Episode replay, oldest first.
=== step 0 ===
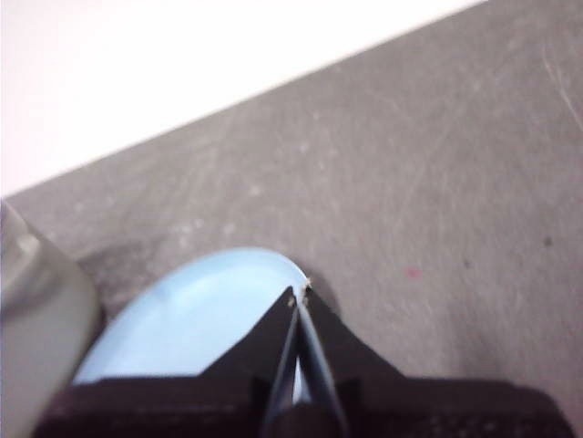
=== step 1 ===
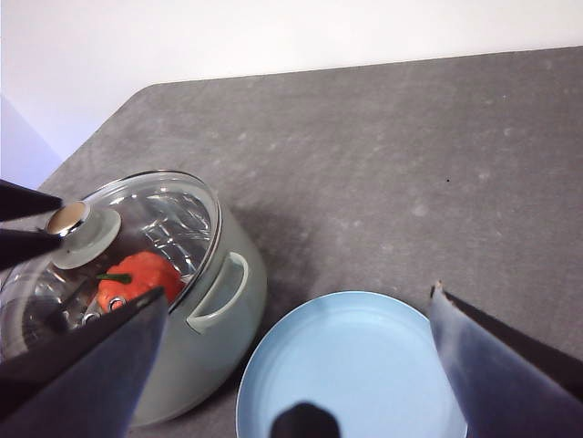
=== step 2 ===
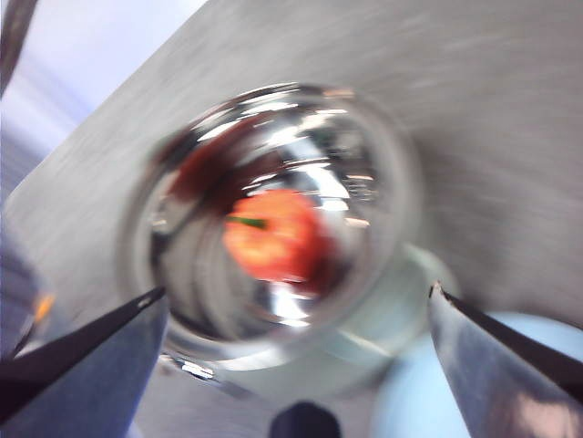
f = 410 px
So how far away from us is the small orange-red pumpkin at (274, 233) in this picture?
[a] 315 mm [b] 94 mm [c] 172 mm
a
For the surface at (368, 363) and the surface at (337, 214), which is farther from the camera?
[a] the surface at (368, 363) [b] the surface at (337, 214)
b
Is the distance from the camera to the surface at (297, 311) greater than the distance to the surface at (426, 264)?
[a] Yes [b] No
a
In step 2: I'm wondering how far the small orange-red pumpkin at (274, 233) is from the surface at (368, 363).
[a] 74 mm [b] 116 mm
b
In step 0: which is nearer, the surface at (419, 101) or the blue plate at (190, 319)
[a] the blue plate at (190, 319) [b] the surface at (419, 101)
a
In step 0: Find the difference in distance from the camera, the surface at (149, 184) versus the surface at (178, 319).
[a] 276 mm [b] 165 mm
a
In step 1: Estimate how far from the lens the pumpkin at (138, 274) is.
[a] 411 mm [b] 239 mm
a
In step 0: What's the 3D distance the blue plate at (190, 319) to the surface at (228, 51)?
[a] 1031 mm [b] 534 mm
b
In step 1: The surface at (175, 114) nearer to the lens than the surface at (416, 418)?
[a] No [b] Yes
a
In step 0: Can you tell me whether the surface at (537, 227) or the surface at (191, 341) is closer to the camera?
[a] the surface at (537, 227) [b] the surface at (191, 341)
a
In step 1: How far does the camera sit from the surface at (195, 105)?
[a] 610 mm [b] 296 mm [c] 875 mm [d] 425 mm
c
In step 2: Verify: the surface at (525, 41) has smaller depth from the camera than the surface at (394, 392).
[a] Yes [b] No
b
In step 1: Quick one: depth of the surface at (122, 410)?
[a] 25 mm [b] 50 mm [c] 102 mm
c
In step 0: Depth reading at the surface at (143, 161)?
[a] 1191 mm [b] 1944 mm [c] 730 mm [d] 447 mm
c
